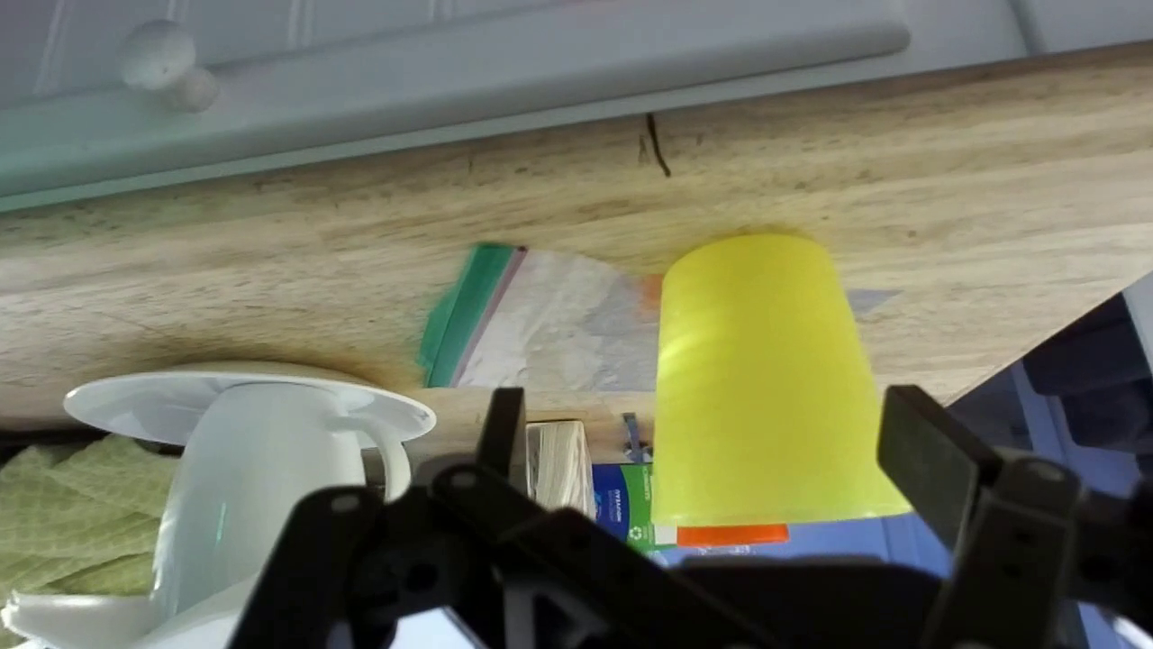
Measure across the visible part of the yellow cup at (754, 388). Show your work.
Real size: about 6.8 cm
Endpoints: (655, 411), (869, 363)
Size in the image = sqrt((869 - 655)^2 + (411 - 363)^2) = 219 px
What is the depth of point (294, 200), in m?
0.196
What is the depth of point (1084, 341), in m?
2.286
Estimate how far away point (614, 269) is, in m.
0.233
